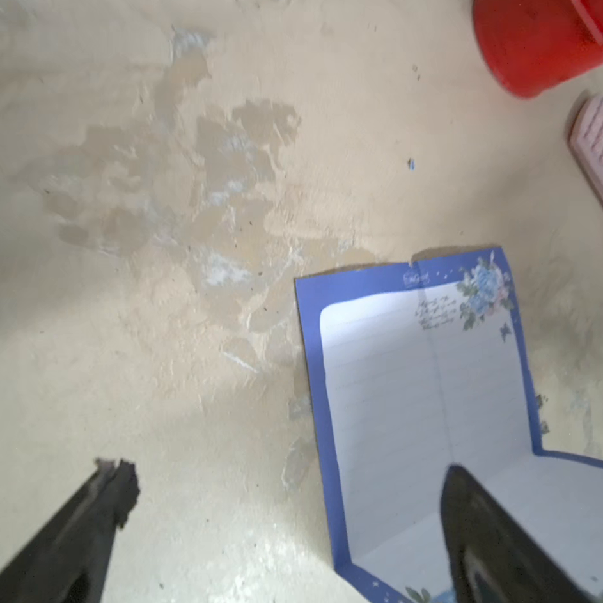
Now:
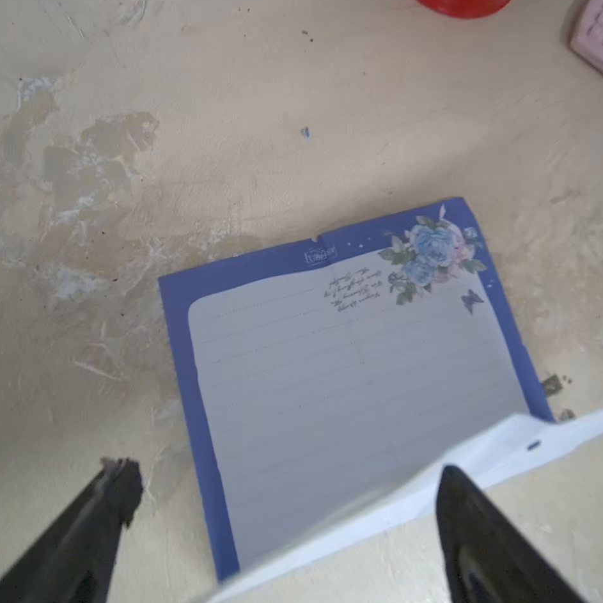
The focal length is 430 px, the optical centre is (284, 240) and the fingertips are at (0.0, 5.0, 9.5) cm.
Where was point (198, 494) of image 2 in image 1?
[320, 483]
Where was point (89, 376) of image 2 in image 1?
[236, 367]
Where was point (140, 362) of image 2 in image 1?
[279, 358]
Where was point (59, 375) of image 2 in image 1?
[209, 363]
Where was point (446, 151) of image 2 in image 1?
[497, 206]
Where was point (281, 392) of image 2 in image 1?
[383, 396]
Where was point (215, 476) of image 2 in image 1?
[335, 467]
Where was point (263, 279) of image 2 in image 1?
[376, 294]
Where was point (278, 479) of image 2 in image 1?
[377, 472]
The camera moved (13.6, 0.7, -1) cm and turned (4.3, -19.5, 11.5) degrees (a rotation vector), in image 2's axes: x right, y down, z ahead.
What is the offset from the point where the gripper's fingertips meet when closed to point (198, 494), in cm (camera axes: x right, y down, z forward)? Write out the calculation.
Same point in image 1: (320, 483)
Lens distortion: small
Corrected for the turn = (320, 483) rotated by (-4.3, 19.5, -11.5) degrees = (546, 530)
Disparity in x = 546 − 198 = 348 px
Pixels from centre = 546 − 284 = 262 px
Depth = (focal length × move right − pixels from centre × move ahead) ÷ disparity = (430 × 13.6 − 262 × (-1)) ÷ 348 = (5848 − (-262)) ÷ 348 = 6110 ÷ 348 = 17.6 cm
Right of the camera ≈ -3.5 cm
Down from the camera ≈ 9.8 cm
From the fingertips = (right, down, depth) − fingertips = (-3.5, 9.8, 17.6) − (0.0, 5.0, 9.5) = (-3.5, 4.8, 8.1) cm
Between the fingers? no
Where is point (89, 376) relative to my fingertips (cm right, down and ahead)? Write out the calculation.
Same point in image 1: (236, 367)
Lens distortion: small
Corrected for the turn = (236, 367) rotated by (-4.3, 19.5, -11.5) degrees = (416, 400)
Disparity in x = 416 − 89 = 327 px
Pixels from centre = 416 − 284 = 132 px
Depth = (focal length × move right − pixels from centre × move ahead) ÷ disparity = (430 × 13.6 − 132 × (-1)) ÷ 327 = (5848 − (-132)) ÷ 327 = 5980 ÷ 327 = 18.3 cm
Right of the camera ≈ -8.3 cm
Down from the camera ≈ 5.4 cm
From the fingertips = (right, down, depth) − fingertips = (-8.3, 5.4, 18.3) − (0.0, 5.0, 9.5) = (-8.3, 0.4, 8.8) cm
Between the fingers? no
